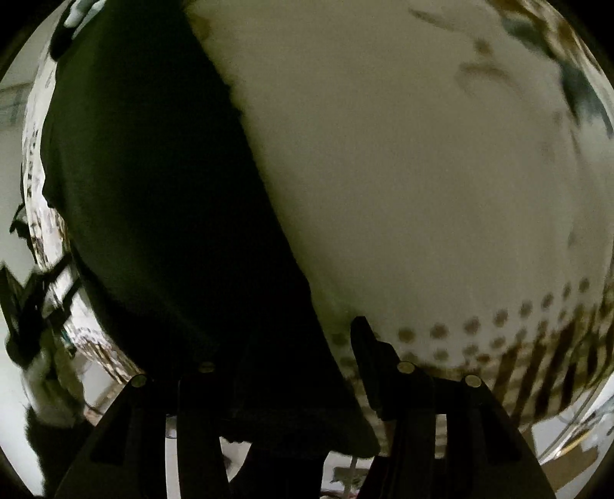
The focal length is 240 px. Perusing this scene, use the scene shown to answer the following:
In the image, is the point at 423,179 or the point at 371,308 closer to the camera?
the point at 423,179

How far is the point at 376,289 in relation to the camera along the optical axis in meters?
0.13

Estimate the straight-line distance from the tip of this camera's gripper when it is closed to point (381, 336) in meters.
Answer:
0.05

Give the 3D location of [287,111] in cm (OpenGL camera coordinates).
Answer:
(-0.8, 7.6, -10.3)

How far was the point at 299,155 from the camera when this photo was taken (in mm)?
112

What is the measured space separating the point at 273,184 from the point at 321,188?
0.085 feet

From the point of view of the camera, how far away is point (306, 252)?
128mm

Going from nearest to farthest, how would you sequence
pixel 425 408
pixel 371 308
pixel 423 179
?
pixel 425 408, pixel 423 179, pixel 371 308

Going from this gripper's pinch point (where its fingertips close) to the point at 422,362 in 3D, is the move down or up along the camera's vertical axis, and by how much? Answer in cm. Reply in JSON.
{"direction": "down", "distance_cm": 3.1}

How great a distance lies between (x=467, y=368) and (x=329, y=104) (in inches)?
7.25

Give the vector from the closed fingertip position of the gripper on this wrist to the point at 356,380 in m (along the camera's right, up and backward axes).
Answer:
(0.037, -0.050, -0.023)

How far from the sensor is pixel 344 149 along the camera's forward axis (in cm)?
10.5

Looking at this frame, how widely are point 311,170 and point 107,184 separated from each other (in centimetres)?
12.2

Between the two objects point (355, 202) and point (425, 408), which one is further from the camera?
point (355, 202)

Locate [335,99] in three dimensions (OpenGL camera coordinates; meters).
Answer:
(0.016, 0.079, -0.095)

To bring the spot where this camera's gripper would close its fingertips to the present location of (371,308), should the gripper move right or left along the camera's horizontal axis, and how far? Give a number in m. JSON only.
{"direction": "right", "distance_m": 0.038}

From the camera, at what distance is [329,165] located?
110 millimetres

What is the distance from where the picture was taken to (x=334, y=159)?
0.357ft

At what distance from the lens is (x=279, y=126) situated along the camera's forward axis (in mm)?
107

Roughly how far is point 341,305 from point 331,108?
0.11 meters

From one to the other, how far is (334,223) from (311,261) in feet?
0.08

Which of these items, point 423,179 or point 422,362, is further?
point 422,362

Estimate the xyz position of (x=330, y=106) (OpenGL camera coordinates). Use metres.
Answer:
(0.013, 0.076, -0.097)

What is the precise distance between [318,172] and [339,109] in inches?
1.37

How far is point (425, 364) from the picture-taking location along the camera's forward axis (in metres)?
0.13

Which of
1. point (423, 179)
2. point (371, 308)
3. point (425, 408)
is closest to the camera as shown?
point (425, 408)

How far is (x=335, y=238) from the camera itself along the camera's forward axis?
0.401 feet
